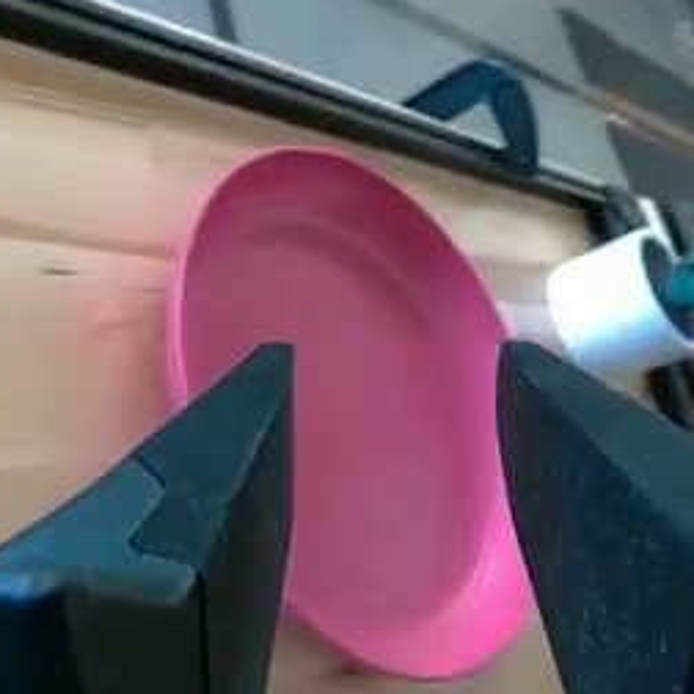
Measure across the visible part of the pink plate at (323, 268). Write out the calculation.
True span ~ 24.5 cm
Edges: (231, 173), (501, 647)
Apparent span = sqrt((501 - 231)**2 + (647 - 173)**2) = 546 px
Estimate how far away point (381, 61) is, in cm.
252.8
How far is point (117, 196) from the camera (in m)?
0.39
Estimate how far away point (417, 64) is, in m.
2.69
